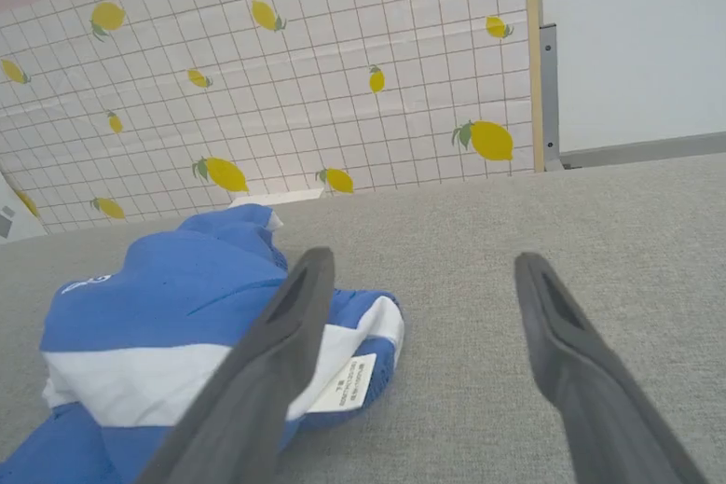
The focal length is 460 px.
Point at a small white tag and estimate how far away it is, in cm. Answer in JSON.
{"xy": [343, 395], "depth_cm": 18.9}
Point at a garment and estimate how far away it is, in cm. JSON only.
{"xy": [143, 327], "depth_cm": 20.1}
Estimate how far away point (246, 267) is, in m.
0.236
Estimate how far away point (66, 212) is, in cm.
115.2
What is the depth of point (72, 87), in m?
0.964
